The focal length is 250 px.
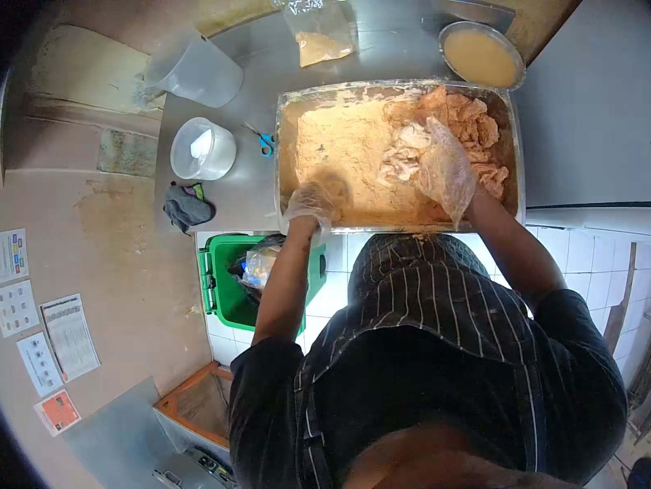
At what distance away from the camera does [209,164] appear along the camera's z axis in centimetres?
59.0

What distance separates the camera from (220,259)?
105.6cm

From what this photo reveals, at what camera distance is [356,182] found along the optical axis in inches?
22.47

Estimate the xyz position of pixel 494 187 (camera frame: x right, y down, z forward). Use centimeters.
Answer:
(36.2, -12.6, 44.0)

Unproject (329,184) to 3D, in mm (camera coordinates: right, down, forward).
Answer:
(7, -135, 555)

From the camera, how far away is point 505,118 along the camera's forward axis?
393 mm

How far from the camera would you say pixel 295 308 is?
0.42 meters

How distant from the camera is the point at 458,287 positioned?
0.881ft

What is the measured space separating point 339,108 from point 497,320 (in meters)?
0.56

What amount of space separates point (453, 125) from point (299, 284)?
467 millimetres

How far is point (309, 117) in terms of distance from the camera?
57.7 centimetres

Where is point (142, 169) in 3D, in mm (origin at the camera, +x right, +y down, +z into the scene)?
(-1126, -449, 1175)

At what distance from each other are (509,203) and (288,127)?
1.733 feet

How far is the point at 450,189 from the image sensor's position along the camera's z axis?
0.35m

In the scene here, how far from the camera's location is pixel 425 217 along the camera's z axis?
20.55 inches
